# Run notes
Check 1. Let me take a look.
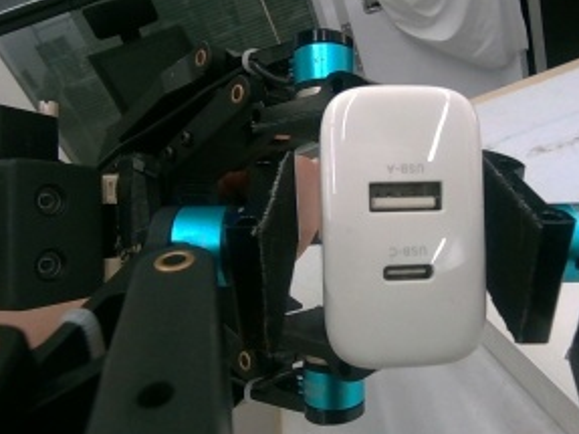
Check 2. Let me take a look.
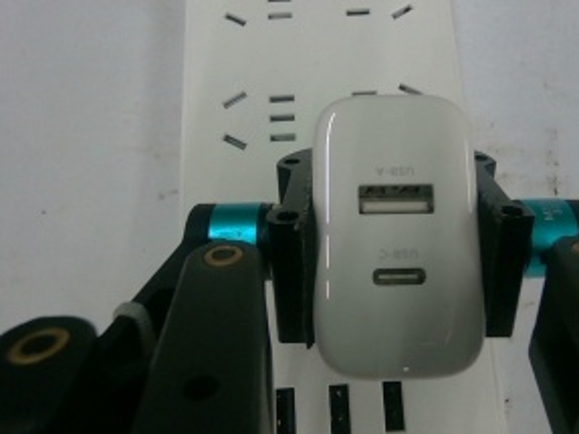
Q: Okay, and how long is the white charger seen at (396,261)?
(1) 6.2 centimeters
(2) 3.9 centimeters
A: 1
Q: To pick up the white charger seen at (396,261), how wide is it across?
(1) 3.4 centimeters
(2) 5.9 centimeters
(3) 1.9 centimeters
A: 1
